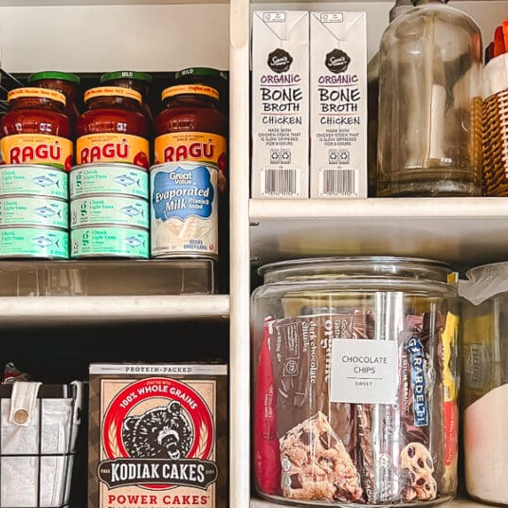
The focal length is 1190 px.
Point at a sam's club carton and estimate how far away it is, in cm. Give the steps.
Pixel: (337, 105)
Edges: (337, 12), (339, 196)
Size in the image = sqrt((339 - 337)^2 + (196 - 12)^2) = 184 px
Actual size: about 18.4 cm
Distance = focal length * actual size / size in the image = 1190 * 18.4 / 184 = 119.0 cm
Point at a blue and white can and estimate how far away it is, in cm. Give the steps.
Pixel: (184, 209)
Edges: (183, 162), (185, 257)
Size in the image = sqrt((185 - 183)^2 + (257 - 162)^2) = 95 px
Actual size: about 9.8 cm
Distance = focal length * actual size / size in the image = 1190 * 9.8 / 95 = 122.8 cm
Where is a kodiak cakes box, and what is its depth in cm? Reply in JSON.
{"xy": [158, 467], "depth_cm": 123.3}
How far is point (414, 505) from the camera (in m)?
1.222
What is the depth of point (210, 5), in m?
1.492
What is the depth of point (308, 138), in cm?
119.0
